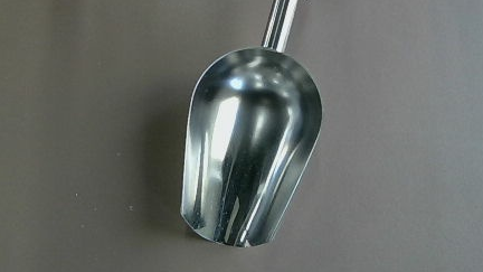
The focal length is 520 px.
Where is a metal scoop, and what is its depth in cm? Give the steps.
Position in the image: (255, 109)
Edge pixels: (199, 79), (319, 98)
Span in the image = √((319 − 199)² + (98 − 79)²) = 121 px
True span ≈ 8.8 cm
Depth = focal length × true span / span in the image = 520 × 8.8 / 121 = 37.8 cm
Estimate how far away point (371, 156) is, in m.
0.405
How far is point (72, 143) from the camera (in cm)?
40.7
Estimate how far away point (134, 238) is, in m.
0.389
